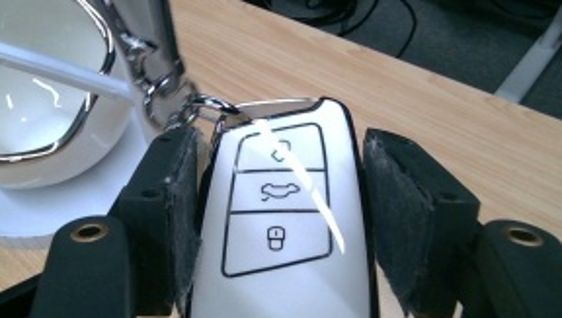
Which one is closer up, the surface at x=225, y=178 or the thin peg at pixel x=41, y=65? the surface at x=225, y=178
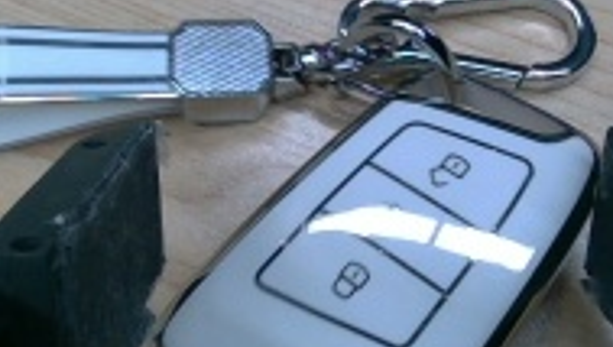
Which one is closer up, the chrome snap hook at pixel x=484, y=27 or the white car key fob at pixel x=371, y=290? the white car key fob
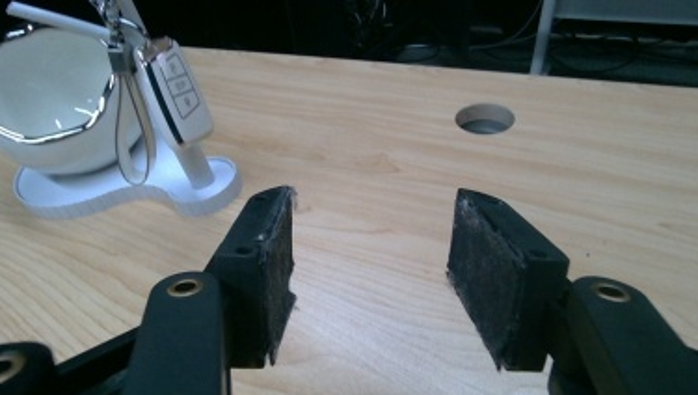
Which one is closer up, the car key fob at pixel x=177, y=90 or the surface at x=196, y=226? the car key fob at pixel x=177, y=90
